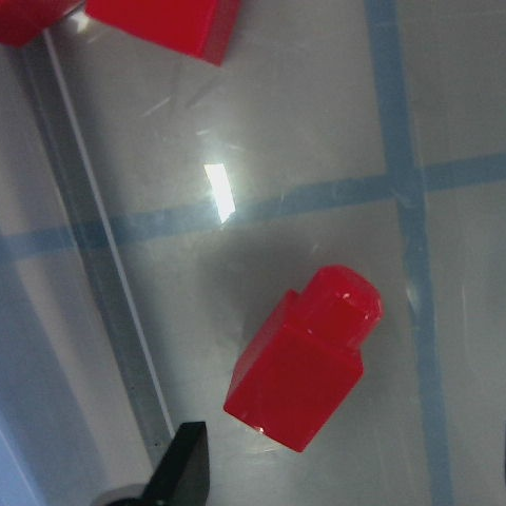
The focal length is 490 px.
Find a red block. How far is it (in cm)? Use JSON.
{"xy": [299, 366], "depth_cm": 15.6}
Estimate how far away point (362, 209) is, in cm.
17.5
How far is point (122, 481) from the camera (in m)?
0.192
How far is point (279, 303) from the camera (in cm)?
17.8
